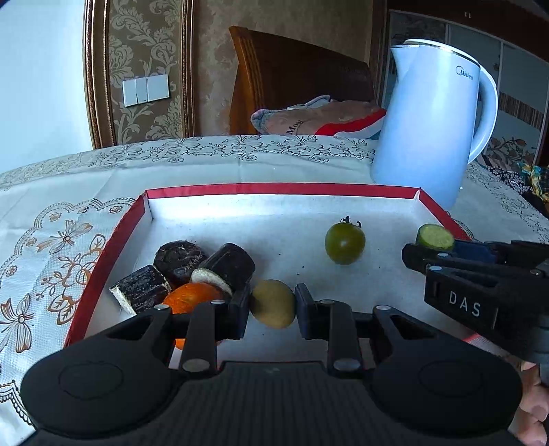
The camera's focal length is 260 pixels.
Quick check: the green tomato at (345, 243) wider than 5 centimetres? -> No.
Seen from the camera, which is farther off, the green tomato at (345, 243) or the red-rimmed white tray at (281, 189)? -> red-rimmed white tray
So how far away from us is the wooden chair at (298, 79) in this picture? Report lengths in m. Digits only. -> 1.231
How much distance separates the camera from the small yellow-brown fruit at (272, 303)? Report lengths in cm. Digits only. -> 13.6
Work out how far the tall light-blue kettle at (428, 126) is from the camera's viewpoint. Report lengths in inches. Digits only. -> 10.6
